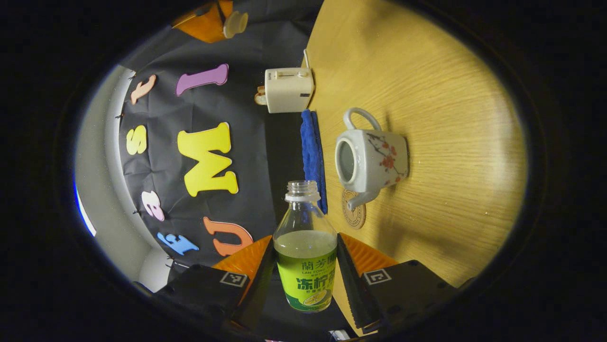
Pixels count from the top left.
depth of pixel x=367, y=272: 6.3 cm
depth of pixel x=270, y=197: 62.9 cm
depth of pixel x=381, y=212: 15.8 cm
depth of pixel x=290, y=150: 62.0 cm
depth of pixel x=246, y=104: 55.1 cm
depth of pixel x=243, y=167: 59.1 cm
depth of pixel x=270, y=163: 60.6 cm
